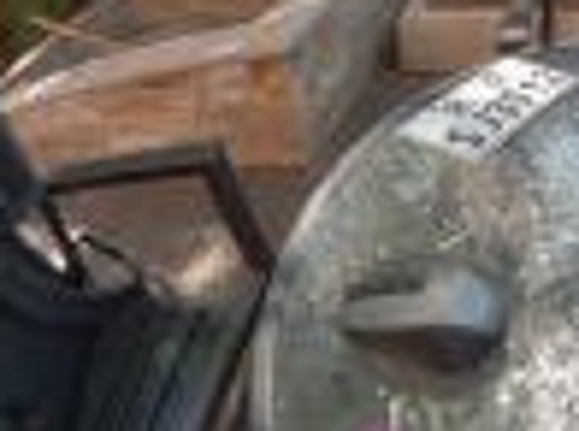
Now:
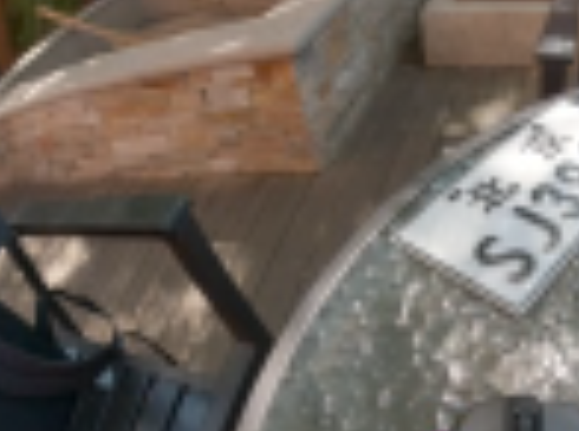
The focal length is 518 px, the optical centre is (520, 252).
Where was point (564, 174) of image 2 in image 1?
[506, 96]
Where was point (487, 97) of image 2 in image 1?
hidden
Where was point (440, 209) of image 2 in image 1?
[422, 117]
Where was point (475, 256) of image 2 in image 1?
[446, 137]
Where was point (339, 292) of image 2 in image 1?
[359, 160]
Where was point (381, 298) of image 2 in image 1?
[386, 161]
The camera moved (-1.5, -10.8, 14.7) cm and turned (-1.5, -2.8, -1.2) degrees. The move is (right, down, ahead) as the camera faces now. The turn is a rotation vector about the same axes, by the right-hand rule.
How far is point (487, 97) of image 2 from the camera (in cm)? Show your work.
In image 1: hidden, so can't triangulate
Estimated depth ≈ 181.9 cm
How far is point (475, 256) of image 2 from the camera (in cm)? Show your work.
In image 1: (446, 137)
Lens distortion: small
Without the rotation = (446, 137) rotated by (1.5, 2.8, 1.2) degrees = (474, 122)
Disparity in y = 122 − 256 = -134 px
Pixels from centre = 122 − 252 = -130 px
Depth = (focal length × move down − pixels from centre × move ahead) / disparity = (518 × (-10.8) − (-130) × 14.7) / (-134) = (-5594.4 − (-1911)) / (-134) = -3683.4 / (-134) = 27.5 cm
